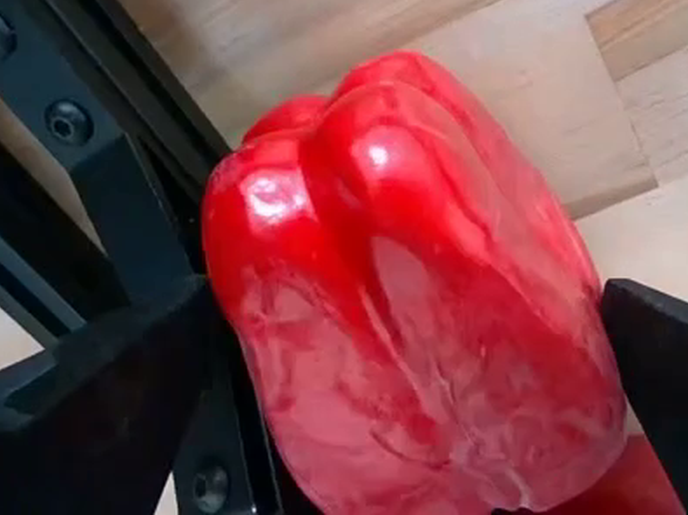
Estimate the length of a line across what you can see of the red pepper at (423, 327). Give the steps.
Physical size ≈ 6.6 cm
Opposite edges: (256, 394), (592, 261)
Size in the image = √((592 − 256)² + (394 − 261)²) = 361 px
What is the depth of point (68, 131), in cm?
11.0
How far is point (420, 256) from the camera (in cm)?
8.2
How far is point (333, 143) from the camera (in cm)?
8.3
